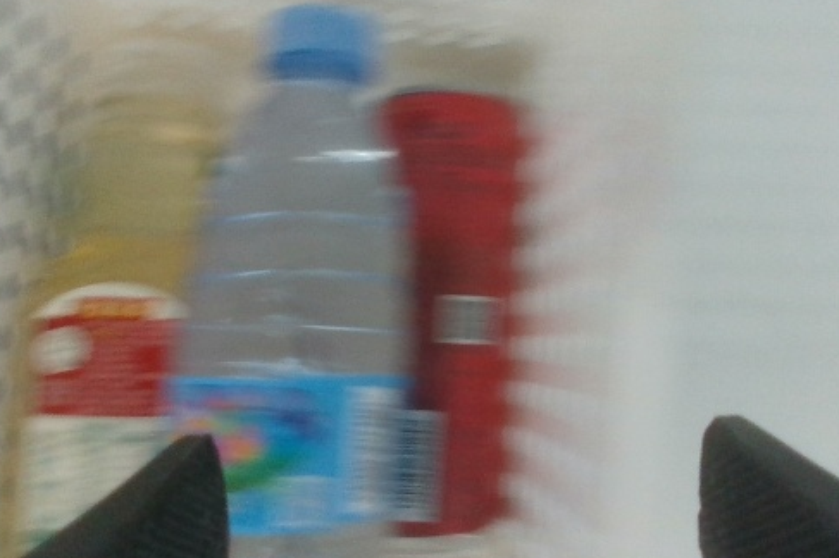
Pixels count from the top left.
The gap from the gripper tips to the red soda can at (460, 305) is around 15.3 cm.
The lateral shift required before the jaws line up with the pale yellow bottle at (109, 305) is 10.1 cm to the left.
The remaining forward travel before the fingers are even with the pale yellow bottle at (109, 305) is 11.1 cm.
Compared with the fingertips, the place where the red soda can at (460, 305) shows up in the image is higher.
